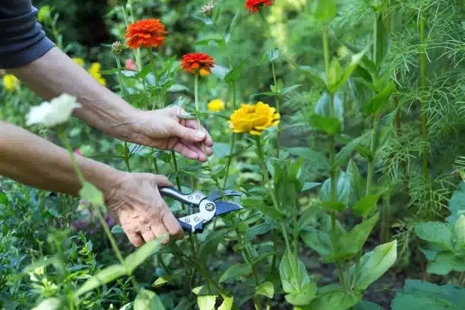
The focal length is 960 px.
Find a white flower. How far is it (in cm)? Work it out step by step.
Position in the image: (52, 111)
Opposite edges: (26, 121), (77, 101)
Span in the image = sqrt((77 - 26)**2 + (121 - 101)**2) = 55 px
Physical span ~ 7.1 cm
Distance from the camera = focal length * physical span / span in the image = 960 * 7.1 / 55 = 123.9 cm
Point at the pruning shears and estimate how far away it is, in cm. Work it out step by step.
Position in the image: (203, 205)
Opposite edges: (162, 195), (241, 206)
Span in the image = sqrt((241 - 162)**2 + (206 - 195)**2) = 80 px
Physical span ~ 13.4 cm
Distance from the camera = focal length * physical span / span in the image = 960 * 13.4 / 80 = 160.8 cm
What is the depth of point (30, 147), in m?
1.433
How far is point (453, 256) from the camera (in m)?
1.549
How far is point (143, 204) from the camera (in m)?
1.530
